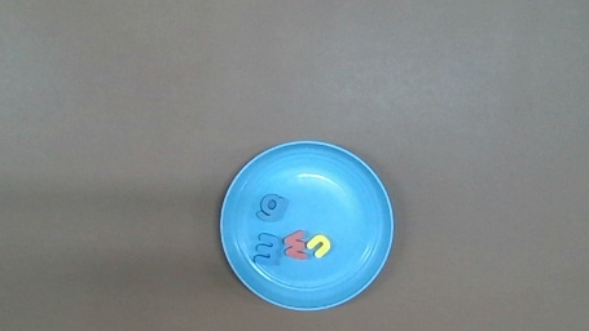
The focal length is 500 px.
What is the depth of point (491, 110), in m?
0.567
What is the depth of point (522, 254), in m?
0.590
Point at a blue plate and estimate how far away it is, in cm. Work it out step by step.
Position in the image: (307, 208)
Endpoints: (220, 225), (392, 225)
Size in pixels = 392 - 220 = 172 px
Real size ≈ 19.7 cm
Distance = focal length · real size / size in pixels = 500 · 19.7 / 172 = 57.3 cm
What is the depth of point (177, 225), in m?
0.598
